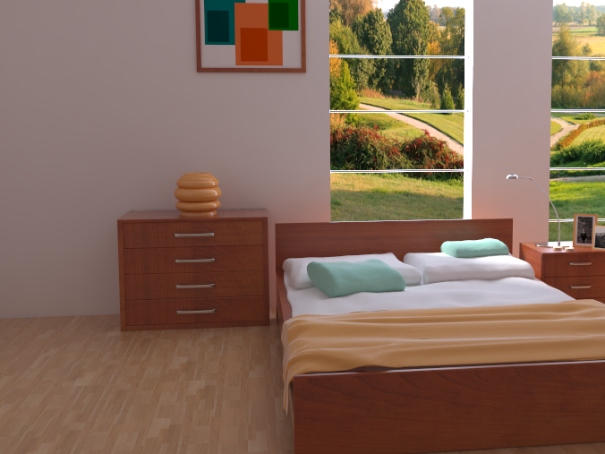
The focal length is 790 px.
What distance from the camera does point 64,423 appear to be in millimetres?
3163

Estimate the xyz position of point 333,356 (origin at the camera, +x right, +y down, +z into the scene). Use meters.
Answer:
(0.11, 0.46, 2.81)

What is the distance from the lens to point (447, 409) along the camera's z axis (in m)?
2.76

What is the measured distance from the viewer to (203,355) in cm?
399

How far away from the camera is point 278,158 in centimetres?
482

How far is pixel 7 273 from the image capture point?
4.81 meters

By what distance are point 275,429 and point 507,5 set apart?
10.1ft

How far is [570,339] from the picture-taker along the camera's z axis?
2.92 m

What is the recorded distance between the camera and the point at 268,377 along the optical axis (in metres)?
3.64

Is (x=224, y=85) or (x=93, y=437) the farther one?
(x=224, y=85)

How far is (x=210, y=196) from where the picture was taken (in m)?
4.50

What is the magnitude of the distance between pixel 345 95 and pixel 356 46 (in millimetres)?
435

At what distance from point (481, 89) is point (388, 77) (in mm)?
2114

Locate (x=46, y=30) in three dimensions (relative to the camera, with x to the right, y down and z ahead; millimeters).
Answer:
(-1468, -1127, 4640)

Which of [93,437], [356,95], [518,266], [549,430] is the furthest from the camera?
[356,95]

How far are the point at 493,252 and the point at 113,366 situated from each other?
81.7 inches

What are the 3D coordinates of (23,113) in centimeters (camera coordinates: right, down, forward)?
(-160, -66, 469)

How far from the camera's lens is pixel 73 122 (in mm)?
4720

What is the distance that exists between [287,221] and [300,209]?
0.34ft

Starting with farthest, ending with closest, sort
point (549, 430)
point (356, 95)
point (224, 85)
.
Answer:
point (356, 95)
point (224, 85)
point (549, 430)

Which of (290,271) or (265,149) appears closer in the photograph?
(290,271)

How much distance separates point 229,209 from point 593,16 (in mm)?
3854

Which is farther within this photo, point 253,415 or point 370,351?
point 253,415
